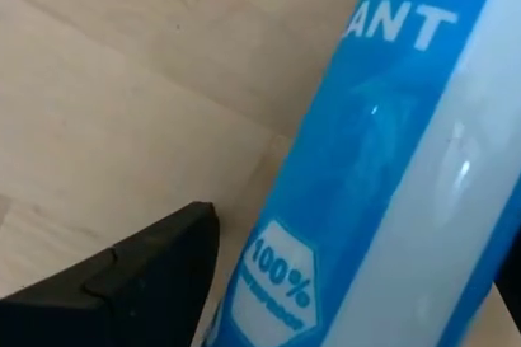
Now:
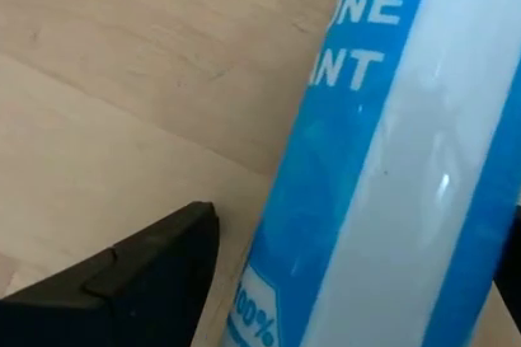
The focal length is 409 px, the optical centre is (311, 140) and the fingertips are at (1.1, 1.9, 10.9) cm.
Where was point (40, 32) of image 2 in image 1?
out of view
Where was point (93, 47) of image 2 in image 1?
out of view
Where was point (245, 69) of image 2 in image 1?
[247, 14]
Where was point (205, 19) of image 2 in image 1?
out of view
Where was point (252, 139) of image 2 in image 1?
[252, 88]
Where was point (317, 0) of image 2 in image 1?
out of view
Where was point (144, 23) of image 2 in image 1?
out of view
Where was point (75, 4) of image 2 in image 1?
out of view
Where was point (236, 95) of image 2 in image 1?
[238, 42]
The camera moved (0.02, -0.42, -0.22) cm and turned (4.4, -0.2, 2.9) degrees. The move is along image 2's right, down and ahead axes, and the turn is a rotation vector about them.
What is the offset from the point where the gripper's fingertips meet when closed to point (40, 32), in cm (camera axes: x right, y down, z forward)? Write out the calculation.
In image 1: out of view, so can't triangulate
Depth by eye ≈ 10.3 cm
Right of the camera = (x - centre x) · depth / focal length = (40 - 311) · 10.3 / 409 = -6.8 cm
Down from the camera = (y - centre y) · depth / focal length = (32 - 140) · 10.3 / 409 = -2.7 cm
Offset = (right, down, depth) - fingertips = (-6.8, -2.7, 10.3) - (1.1, 1.9, 10.9) = (-7.9, -4.6, -0.6) cm
Would closing now pinch that exact spot? no
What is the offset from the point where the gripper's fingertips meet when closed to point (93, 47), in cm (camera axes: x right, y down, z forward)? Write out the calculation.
In image 1: out of view, so can't triangulate
Depth by eye ≈ 10.4 cm
Right of the camera = (x - centre x) · depth / focal length = (93 - 311) · 10.4 / 409 = -5.5 cm
Down from the camera = (y - centre y) · depth / focal length = (47 - 140) · 10.4 / 409 = -2.4 cm
Offset = (right, down, depth) - fingertips = (-5.5, -2.4, 10.4) - (1.1, 1.9, 10.9) = (-6.6, -4.3, -0.5) cm
Would closing now pinch that exact spot? no
